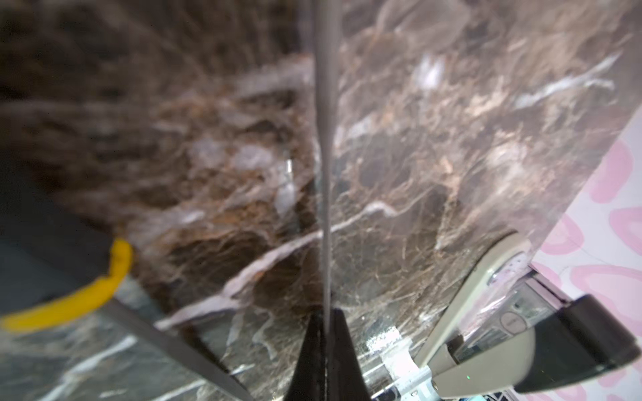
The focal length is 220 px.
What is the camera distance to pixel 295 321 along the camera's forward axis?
89 mm

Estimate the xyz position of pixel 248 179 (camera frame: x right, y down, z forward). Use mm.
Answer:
(-15, -4, 49)

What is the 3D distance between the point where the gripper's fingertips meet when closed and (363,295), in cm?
2.3

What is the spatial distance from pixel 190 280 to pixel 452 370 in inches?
8.02

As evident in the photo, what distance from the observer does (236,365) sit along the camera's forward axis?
90 mm

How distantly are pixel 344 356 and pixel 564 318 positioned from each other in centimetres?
11.6

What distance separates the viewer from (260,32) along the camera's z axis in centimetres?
3.6

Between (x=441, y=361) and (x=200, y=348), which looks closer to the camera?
(x=200, y=348)

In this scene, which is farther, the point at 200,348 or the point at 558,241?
the point at 558,241

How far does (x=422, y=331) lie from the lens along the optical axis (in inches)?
6.66

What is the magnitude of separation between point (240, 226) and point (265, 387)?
10.0 centimetres

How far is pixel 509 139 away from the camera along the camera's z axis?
0.260ft

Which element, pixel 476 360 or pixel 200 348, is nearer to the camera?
pixel 200 348

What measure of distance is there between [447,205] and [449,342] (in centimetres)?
15.3

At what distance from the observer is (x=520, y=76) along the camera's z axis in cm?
6.5

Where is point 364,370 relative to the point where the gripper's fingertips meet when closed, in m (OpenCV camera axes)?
(0.033, 0.066, 0.071)

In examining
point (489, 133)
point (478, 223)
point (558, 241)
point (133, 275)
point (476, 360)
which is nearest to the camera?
point (133, 275)

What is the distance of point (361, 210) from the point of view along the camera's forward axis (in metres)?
0.07

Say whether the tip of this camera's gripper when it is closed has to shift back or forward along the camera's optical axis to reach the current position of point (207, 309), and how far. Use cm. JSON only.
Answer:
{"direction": "back", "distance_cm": 2.9}

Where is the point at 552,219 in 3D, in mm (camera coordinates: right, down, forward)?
(153, 11, 146)

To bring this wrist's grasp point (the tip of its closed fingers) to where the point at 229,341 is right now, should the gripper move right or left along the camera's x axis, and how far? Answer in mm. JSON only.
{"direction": "left", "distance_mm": 32}

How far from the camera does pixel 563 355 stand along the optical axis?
0.11 metres

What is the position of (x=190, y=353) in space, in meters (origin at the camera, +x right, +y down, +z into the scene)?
(-0.041, 0.045, 0.071)

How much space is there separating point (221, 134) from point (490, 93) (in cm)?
7.3

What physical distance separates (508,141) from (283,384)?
147 millimetres

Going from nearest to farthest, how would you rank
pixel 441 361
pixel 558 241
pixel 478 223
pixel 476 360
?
pixel 478 223
pixel 476 360
pixel 441 361
pixel 558 241

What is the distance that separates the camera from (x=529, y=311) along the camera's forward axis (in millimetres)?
121
